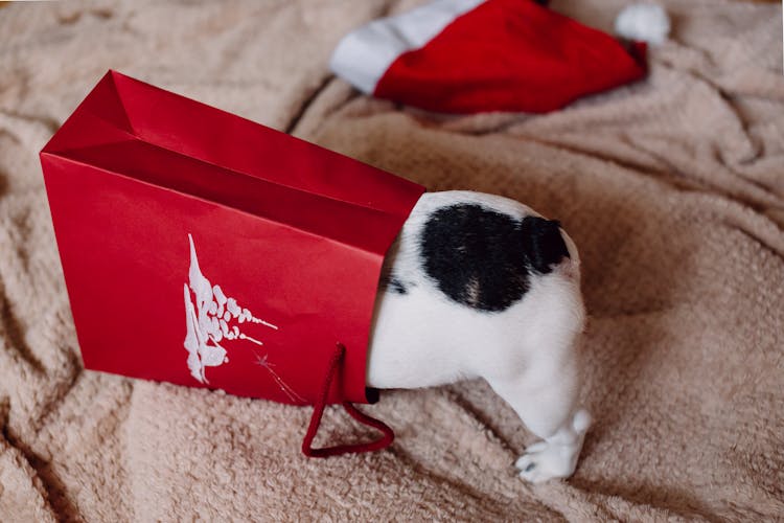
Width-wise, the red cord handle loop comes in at 3.3 inches.
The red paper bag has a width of 9.1 inches.
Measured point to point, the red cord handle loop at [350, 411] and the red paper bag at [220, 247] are 7.8 inches apart.
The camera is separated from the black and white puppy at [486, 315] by 35.4 inches.
